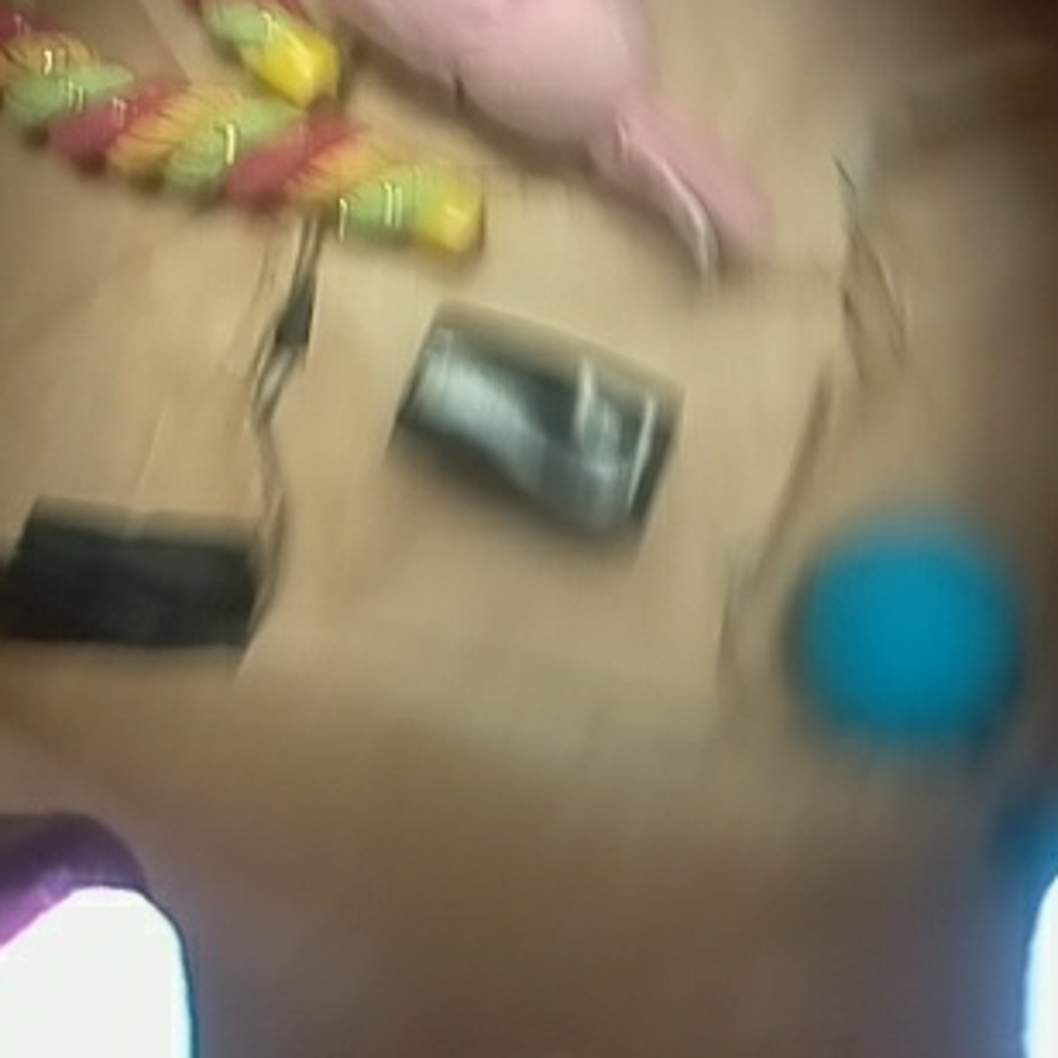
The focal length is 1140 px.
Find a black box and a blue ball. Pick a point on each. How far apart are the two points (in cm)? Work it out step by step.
Black box: at (125, 582), depth ≈ 21.9 cm
Blue ball: at (915, 626), depth ≈ 18.8 cm
Offset in the image plane ≈ 14.4 cm
Depth offset = 21.9 - 18.8 = 3.1 cm
Distance = sqrt(offset in the image plane^2 + depth offset^2) = sqrt(14.4^2 + 3.1^2) = 14.7 cm
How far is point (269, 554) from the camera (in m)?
0.222
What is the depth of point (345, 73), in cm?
21.4
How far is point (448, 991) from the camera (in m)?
0.224
